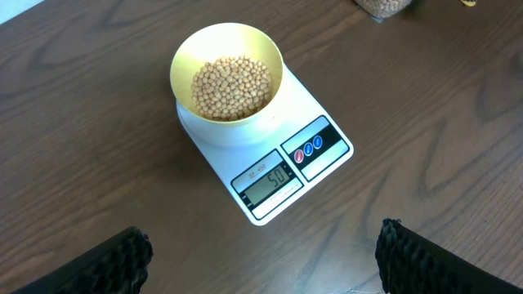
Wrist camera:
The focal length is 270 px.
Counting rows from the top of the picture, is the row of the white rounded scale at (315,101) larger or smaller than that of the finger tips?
smaller

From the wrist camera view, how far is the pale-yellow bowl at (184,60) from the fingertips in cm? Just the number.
25.0

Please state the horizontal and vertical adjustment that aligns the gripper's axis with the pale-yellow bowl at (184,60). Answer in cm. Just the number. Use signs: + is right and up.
[-8.7, 3.0]

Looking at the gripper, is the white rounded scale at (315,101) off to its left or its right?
right

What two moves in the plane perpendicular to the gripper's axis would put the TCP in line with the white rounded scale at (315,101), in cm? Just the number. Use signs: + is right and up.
[6.5, -2.3]

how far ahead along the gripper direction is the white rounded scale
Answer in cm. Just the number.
25.5

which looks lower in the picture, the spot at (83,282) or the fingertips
the spot at (83,282)

